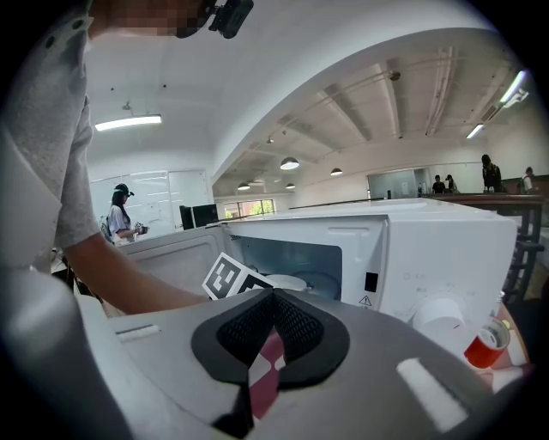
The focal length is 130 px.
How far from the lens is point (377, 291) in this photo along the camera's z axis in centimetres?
9.6

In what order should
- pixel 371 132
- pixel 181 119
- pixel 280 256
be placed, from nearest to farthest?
pixel 280 256
pixel 181 119
pixel 371 132

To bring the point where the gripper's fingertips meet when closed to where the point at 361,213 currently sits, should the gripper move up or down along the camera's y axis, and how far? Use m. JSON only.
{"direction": "up", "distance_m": 0.061}

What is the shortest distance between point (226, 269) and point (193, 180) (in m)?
3.43

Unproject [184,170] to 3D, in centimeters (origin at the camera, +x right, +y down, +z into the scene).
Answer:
(-215.6, -124.4, 261.6)

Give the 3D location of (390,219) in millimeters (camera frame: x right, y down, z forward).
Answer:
(80, -2, 73)

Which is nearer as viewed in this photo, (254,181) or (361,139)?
(361,139)

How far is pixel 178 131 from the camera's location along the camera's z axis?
233.4 cm

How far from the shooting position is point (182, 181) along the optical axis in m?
2.62

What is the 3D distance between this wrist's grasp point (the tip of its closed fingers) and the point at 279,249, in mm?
376

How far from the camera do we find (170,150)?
2.32m

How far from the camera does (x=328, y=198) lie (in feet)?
17.78

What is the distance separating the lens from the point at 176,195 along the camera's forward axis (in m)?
2.56

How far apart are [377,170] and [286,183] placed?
3.82m

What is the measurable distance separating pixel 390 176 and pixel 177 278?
20.131 ft

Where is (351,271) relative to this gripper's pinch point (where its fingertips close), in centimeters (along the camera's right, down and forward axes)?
(8.7, -0.2, 1.4)

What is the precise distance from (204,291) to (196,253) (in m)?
0.11

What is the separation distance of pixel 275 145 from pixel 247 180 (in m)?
1.87

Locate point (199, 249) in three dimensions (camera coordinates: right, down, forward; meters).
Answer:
(-0.186, 0.066, 0.289)

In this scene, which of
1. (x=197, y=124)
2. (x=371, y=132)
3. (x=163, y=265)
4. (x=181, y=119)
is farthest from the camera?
(x=371, y=132)

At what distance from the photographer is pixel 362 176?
438.6cm

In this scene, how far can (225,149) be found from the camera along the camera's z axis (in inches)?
87.55

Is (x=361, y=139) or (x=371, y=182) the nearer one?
(x=361, y=139)

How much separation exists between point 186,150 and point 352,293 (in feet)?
12.41

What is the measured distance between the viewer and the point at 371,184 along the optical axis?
14.681 ft

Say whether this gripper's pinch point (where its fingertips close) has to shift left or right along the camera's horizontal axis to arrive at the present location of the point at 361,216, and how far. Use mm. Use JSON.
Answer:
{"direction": "right", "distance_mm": 86}
